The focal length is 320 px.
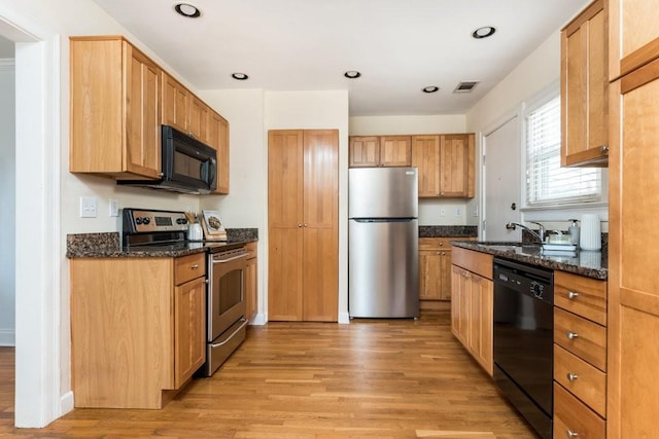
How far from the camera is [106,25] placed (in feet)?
7.29

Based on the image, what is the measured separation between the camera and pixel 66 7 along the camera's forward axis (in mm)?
1888

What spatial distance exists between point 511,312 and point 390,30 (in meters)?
2.10

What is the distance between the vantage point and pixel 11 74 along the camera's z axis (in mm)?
2766

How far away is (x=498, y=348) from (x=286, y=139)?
9.11 ft

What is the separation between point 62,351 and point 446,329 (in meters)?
3.12

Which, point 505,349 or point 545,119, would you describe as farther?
point 545,119

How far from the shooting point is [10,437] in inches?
64.4

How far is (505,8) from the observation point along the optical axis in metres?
2.14

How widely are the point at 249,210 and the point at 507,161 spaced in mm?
2740

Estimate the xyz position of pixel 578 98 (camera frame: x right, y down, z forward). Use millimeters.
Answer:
(1303, -637, 1687)

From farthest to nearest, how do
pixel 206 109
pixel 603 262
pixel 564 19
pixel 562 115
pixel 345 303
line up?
pixel 345 303, pixel 206 109, pixel 564 19, pixel 562 115, pixel 603 262

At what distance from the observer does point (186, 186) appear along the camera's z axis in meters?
2.58

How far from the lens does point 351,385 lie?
2162mm

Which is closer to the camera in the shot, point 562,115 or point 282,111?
point 562,115

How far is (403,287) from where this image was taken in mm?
3604

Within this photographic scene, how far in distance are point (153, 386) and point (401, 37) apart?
291 centimetres

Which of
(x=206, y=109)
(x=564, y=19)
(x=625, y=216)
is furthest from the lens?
(x=206, y=109)

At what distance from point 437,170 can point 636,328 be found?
3.32m

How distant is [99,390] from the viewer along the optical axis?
1.86 metres

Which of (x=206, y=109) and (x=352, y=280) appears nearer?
(x=206, y=109)

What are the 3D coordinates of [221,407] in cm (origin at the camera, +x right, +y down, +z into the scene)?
(-64, 112, 191)

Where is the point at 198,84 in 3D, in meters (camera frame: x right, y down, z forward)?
(-1.40, -1.44, 3.44)
